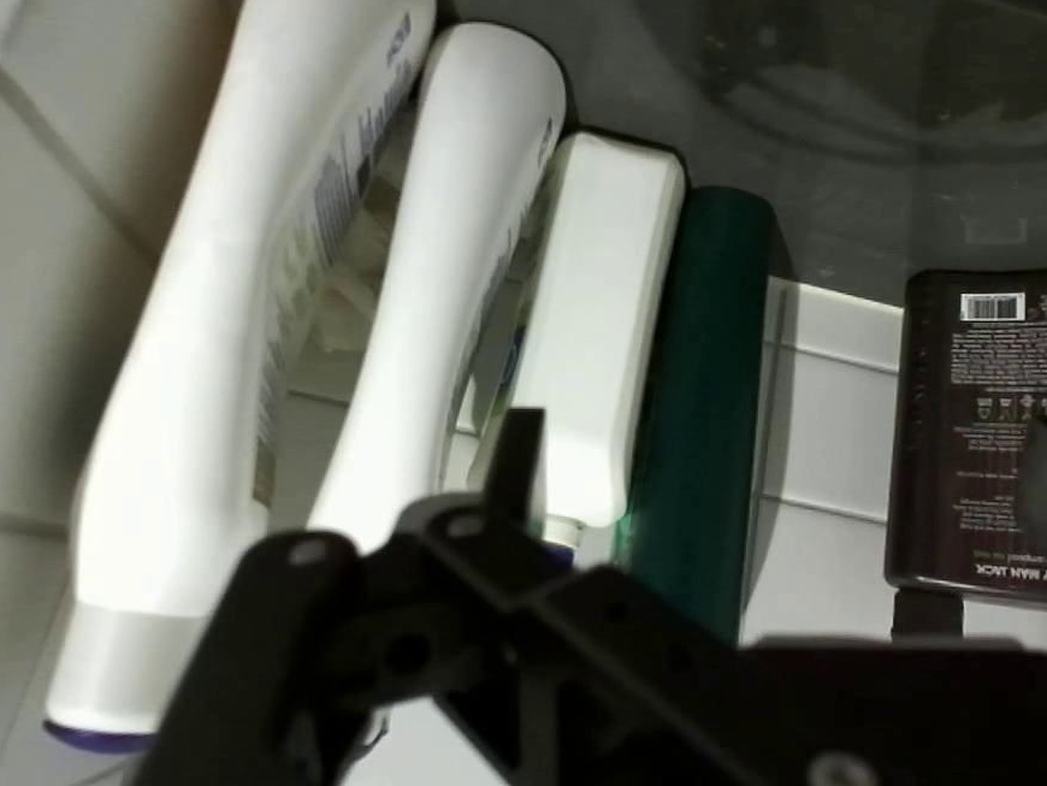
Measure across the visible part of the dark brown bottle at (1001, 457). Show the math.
Real size ≈ 13.4 cm
Edges: (990, 597), (1018, 271)
Size in pixels = √((1018 − 990)² + (597 − 271)²) = 327 px
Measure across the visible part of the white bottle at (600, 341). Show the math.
Real size ≈ 4.4 cm
Edges: (525, 328), (649, 351)
Size in pixels = √((649 − 525)² + (351 − 328)²) = 126 px
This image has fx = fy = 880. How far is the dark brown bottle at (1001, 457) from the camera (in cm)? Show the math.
Distance from the camera = focal length × real size / size in pixels = 880 × 13.4 / 327 = 36.1 cm
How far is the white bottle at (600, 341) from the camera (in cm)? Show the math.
Distance from the camera = focal length × real size / size in pixels = 880 × 4.4 / 126 = 30.7 cm
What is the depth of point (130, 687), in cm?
19.0
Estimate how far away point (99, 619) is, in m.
0.188
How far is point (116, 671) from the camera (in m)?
0.188
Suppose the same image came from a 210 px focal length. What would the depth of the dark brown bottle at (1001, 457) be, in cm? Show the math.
Distance from the camera = focal length × real size / size in pixels = 210 × 13.4 / 327 = 8.6 cm
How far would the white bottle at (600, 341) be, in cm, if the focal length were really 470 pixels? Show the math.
Distance from the camera = focal length × real size / size in pixels = 470 × 4.4 / 126 = 16.4 cm
